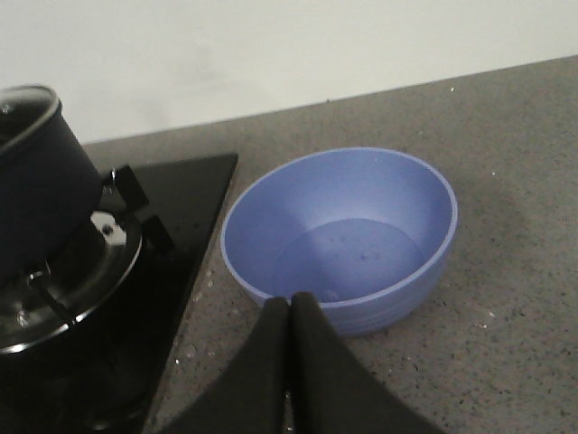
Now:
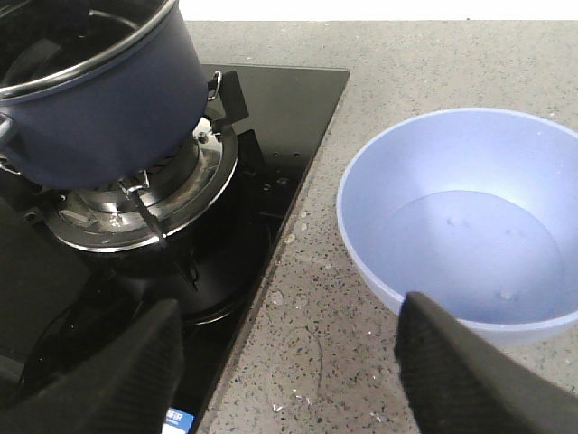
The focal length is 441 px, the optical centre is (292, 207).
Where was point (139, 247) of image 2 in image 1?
[48, 339]
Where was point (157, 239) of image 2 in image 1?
[67, 326]
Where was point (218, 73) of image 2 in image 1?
[112, 170]
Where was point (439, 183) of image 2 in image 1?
[316, 218]
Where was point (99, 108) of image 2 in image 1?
out of view
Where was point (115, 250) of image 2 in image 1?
[23, 347]
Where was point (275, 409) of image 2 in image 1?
out of view
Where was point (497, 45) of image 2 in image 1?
[352, 114]
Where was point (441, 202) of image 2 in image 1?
[321, 233]
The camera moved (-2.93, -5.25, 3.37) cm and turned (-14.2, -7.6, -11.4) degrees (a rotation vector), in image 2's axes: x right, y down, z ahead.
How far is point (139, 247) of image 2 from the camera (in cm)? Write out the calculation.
In image 1: (48, 339)
Lens distortion: small
Corrected for the turn = (48, 339) rotated by (14.2, 7.6, 11.4) degrees = (116, 182)
Parallax in y = 182 - 247 = -65 px
Pixels from centre = 182 - 207 = -25 px
Depth = (focal length * move down - pixels from centre * move ahead) / parallax = (441 * (-5.25) - (-25) * 3.37) / (-65) = (-2315.25 - (-84.25)) / (-65) = -2231 / (-65) = 34.3 cm
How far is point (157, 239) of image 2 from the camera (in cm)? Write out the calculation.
In image 1: (67, 326)
Lens distortion: small
Corrected for the turn = (67, 326) rotated by (14.2, 7.6, 11.4) degrees = (133, 174)
Parallax in y = 174 - 239 = -65 px
Pixels from centre = 174 - 207 = -33 px
Depth = (focal length * move down - pixels from centre * move ahead) / parallax = (441 * (-5.25) - (-33) * 3.37) / (-65) = (-2315.25 - (-111.21)) / (-65) = -2204.04 / (-65) = 33.9 cm
